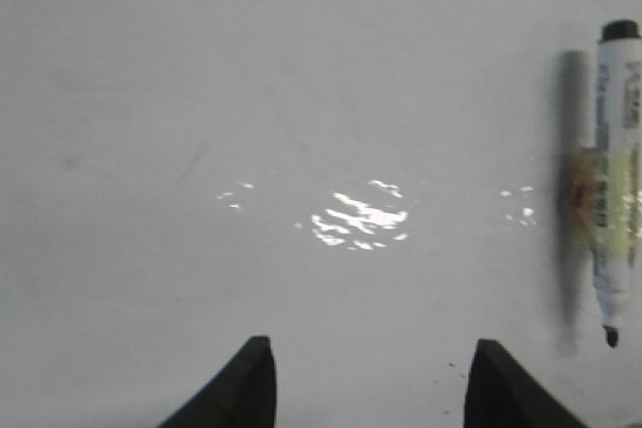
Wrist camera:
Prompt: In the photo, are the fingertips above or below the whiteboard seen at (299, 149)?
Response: below

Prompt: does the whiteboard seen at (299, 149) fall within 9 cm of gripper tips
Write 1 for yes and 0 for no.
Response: 0

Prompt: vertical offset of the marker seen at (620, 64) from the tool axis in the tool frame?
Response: 4.8 cm up

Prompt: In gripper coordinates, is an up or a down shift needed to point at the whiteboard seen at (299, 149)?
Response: up

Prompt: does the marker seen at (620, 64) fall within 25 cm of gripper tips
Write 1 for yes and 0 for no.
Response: 1

